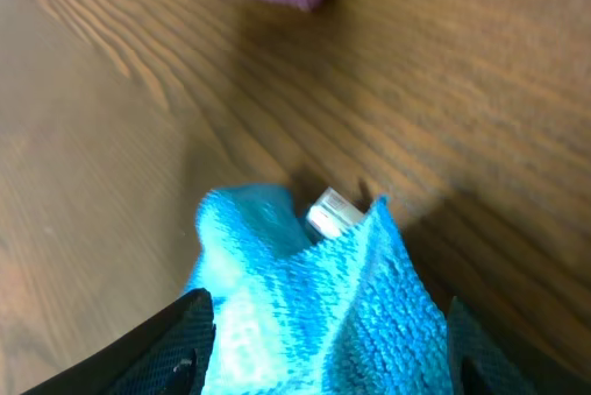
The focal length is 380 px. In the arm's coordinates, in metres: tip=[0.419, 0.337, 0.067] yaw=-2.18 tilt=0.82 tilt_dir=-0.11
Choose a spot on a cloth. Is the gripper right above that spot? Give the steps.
Cloth: at (330, 323)
Spot straight below the gripper: (375, 314)
Error right in the image ≈ -0.016 m
Error up in the image ≈ -0.004 m
Image right, in the arm's axes = (cos(yaw), sin(yaw)) = (cos(-2.18), sin(-2.18)) = (-0.572, -0.820)
Image up, in the arm's axes = (-sin(yaw), cos(yaw)) = (0.820, -0.572)
Move = error right × image right + error up × image up = -0.016 × (-0.572, -0.820) + (-0.004) × (0.820, -0.572) = (0.006, 0.015) m
Goal = tip + move = (0.419, 0.337) + (0.006, 0.015) = (0.425, 0.352) m
Distance to move = √(0.006² + 0.015²) = 0.016 m
Lined up (within 0.02 m)? 0.016 < 0.02, so yes
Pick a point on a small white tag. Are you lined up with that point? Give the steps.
Small white tag: at (334, 214)
Spot straight below the gripper: (375, 314)
Error right in the image ≈ -0.028 m
Error up in the image ≈ 0.040 m
Image right, in the arm's axes = (cos(yaw), sin(yaw)) = (cos(-2.18), sin(-2.18)) = (-0.572, -0.820)
Image up, in the arm's axes = (-sin(yaw), cos(yaw)) = (0.820, -0.572)
Move = error right × image right + error up × image up = -0.028 × (-0.572, -0.820) + 0.040 × (0.820, -0.572) = (0.049, 0.000) m
Goal = tip + move = (0.419, 0.337) + (0.049, 0.000) = (0.468, 0.337) m
Distance to move = √(0.049² + 0.000²) = 0.049 m
Lined up (within 0.02 m)? 0.049 ≥ 0.02, so no
